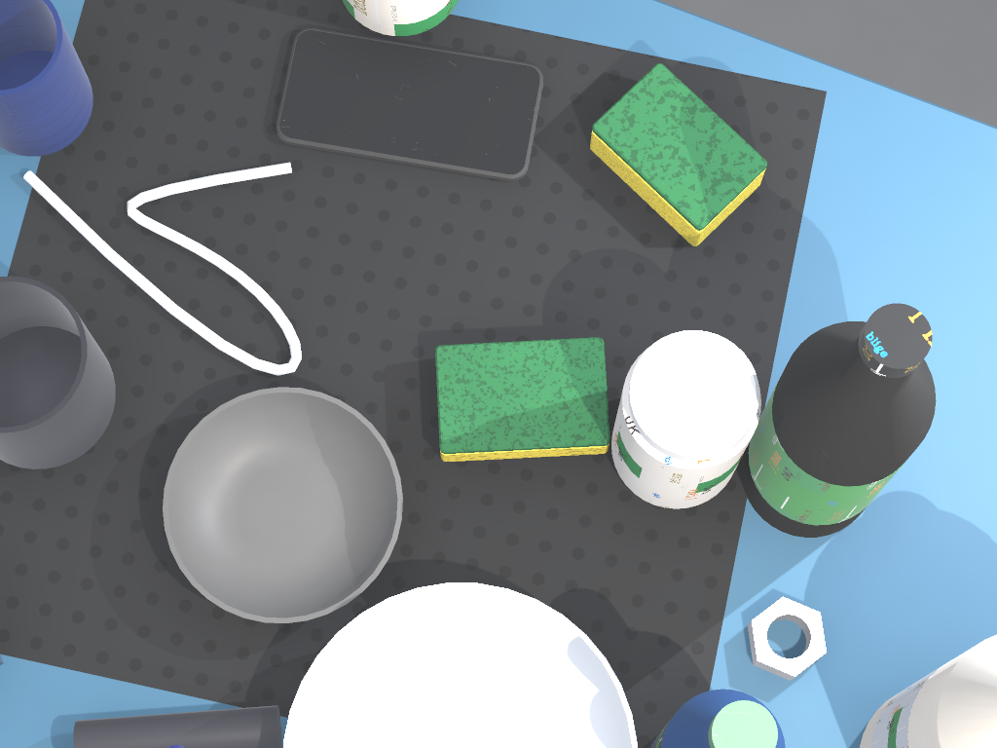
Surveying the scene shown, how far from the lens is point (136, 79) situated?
53.80 inches

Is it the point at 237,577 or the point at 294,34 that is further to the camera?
the point at 294,34

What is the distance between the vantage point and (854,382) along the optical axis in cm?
106.4

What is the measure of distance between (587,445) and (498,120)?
0.674ft

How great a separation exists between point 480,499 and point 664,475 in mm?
132

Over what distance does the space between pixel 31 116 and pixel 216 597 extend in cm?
28.9

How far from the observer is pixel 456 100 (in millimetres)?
1355

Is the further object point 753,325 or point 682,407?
point 753,325

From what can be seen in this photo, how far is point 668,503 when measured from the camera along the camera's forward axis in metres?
1.28

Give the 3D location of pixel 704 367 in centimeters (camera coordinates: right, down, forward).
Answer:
(10.5, -0.3, 118.4)

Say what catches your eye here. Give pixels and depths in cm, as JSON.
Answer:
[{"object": "jar", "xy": [684, 419], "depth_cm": 117.7}, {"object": "sponge", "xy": [677, 154], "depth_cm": 131.7}]

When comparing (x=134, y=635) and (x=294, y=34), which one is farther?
(x=294, y=34)

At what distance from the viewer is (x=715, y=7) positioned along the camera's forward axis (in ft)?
7.16

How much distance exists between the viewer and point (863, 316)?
52.48 inches

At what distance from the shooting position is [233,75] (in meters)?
1.37

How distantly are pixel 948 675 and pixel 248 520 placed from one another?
0.43 metres

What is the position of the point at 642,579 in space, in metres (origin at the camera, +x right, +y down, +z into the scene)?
(0.081, 0.115, 1.296)

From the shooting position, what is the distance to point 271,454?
130.8cm
